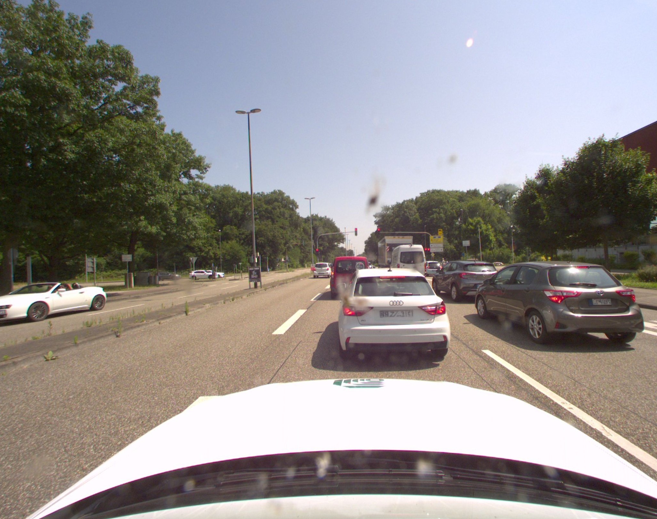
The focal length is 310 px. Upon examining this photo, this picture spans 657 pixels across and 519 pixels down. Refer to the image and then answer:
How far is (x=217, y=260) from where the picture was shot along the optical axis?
3078 inches

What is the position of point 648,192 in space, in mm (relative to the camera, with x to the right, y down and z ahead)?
(16635, -3408, 14816)

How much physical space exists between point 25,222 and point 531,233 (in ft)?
105

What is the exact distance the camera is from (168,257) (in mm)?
75508

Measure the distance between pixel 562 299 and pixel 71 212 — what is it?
24218mm

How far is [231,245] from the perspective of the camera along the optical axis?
7715 centimetres

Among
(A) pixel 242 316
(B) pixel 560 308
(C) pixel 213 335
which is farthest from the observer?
(A) pixel 242 316

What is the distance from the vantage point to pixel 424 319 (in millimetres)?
4433

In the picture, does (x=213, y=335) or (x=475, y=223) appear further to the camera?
(x=475, y=223)

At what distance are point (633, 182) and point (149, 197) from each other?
94.5ft

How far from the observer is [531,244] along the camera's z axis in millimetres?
24101

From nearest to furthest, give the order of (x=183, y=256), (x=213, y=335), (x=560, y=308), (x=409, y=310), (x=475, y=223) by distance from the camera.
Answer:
1. (x=409, y=310)
2. (x=560, y=308)
3. (x=213, y=335)
4. (x=475, y=223)
5. (x=183, y=256)

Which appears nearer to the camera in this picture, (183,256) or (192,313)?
(192,313)

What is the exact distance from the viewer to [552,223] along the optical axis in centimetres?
1934

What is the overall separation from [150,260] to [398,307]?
87.5 m

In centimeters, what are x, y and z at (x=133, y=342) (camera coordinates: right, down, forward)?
(-380, 161, 650)

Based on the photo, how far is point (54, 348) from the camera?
226 inches

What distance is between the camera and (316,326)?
302 inches

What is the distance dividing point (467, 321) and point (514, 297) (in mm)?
1668

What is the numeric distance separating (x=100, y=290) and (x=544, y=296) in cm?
1653

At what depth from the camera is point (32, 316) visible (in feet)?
39.2

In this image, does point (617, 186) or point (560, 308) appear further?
point (617, 186)

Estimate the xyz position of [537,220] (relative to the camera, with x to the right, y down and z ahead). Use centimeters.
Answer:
(1546, -285, 2178)
